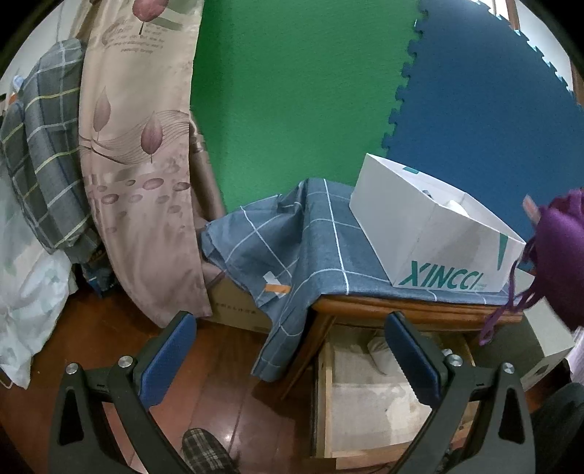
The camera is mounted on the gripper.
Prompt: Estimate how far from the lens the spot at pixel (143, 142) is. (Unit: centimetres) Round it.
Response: approximately 39 centimetres

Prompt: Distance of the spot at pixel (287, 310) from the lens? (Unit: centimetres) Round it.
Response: approximately 28 centimetres

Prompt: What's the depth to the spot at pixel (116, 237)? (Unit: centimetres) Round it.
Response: approximately 42 centimetres

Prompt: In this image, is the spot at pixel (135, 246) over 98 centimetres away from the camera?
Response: no

